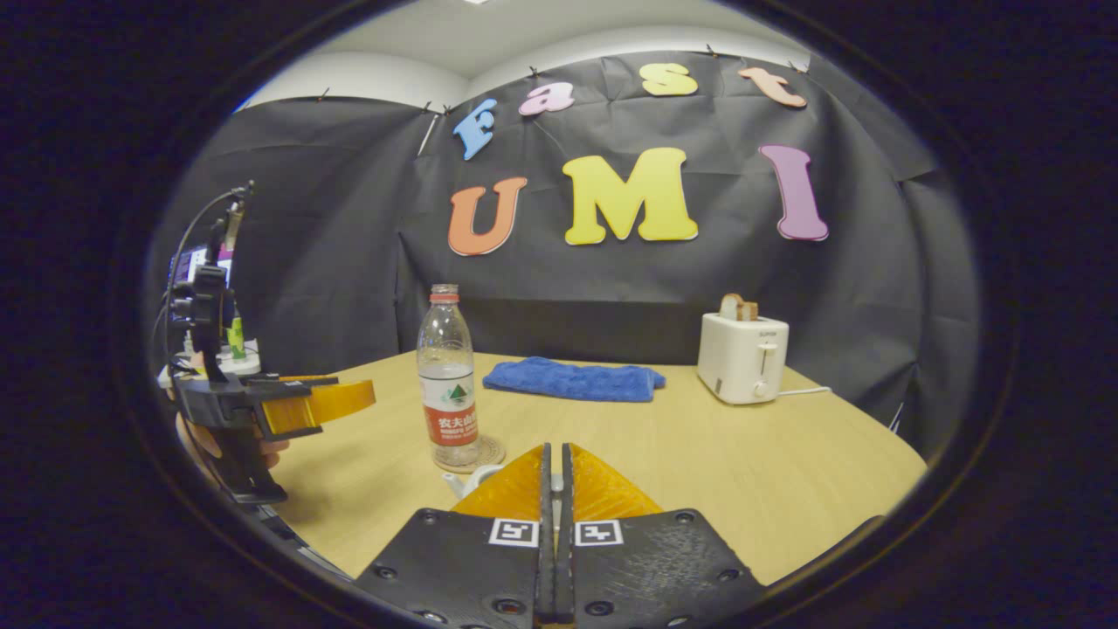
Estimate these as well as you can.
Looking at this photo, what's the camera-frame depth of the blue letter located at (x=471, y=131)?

Somewhere near 90.9 centimetres.

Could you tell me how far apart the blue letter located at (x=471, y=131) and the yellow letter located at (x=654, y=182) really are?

It's about 87.4 centimetres.

